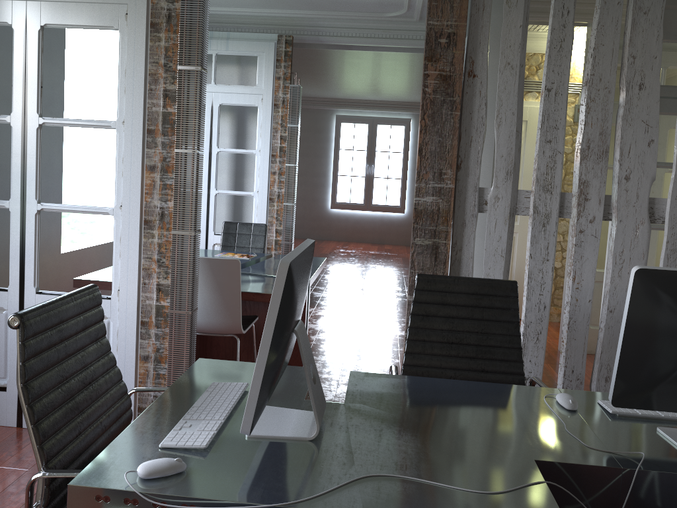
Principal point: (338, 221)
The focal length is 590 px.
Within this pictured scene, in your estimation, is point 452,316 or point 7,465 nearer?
point 452,316

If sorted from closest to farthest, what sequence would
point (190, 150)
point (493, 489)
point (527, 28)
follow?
point (493, 489) < point (527, 28) < point (190, 150)

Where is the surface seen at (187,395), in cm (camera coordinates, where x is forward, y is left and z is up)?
(174, 45, -52)

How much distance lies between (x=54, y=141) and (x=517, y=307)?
236 cm

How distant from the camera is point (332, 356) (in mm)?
4583

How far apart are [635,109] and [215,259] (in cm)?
222

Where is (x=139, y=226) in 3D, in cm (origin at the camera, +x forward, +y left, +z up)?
(292, 99, -3)

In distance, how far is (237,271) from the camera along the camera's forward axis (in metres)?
3.26

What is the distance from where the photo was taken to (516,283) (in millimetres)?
2399

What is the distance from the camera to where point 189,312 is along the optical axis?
2890 mm

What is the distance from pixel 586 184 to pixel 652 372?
1.24m

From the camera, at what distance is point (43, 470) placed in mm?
1409

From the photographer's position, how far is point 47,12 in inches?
114

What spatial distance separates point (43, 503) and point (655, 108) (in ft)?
8.93

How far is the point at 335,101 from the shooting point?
40.3ft

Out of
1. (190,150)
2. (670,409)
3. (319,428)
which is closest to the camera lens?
(319,428)

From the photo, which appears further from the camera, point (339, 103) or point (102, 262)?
point (339, 103)

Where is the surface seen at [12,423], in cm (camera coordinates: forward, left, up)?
(306, 171, -106)

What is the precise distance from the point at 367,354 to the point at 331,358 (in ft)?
1.05

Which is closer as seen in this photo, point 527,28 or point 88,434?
point 88,434

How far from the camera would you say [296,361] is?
4085 millimetres

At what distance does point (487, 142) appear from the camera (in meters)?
2.95

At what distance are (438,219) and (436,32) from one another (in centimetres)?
84
